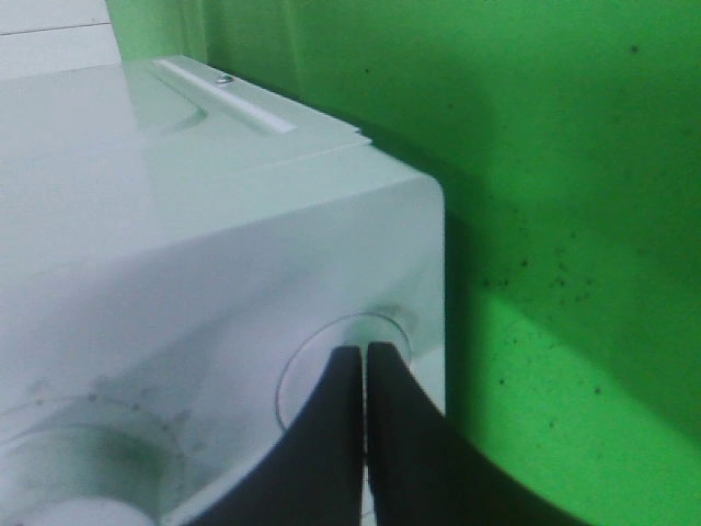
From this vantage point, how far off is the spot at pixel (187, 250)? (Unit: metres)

0.101 m.

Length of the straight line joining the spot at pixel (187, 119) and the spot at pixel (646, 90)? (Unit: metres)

0.136 m.

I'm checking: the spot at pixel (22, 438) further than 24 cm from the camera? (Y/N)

N.

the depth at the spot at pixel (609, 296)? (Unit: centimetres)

10.8 cm.

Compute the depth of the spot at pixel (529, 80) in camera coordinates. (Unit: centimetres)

11.4 cm.

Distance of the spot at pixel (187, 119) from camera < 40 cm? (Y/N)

Y.

